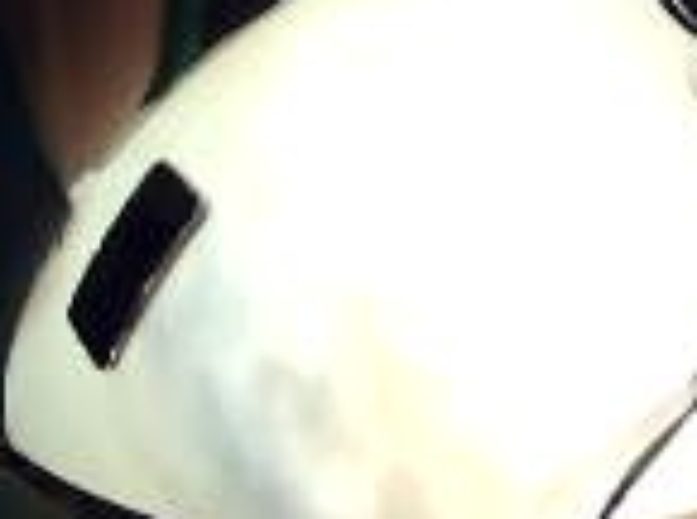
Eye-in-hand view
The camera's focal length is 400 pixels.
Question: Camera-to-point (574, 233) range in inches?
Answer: 9.0 in

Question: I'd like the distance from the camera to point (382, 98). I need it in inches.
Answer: 11.0 in

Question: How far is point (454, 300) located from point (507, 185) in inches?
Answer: 3.4 in

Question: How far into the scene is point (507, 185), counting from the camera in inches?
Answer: 9.7 in

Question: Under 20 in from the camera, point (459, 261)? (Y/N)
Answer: Y

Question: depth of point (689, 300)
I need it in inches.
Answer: 7.9 in

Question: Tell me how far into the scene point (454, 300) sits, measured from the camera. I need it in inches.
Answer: 9.2 in

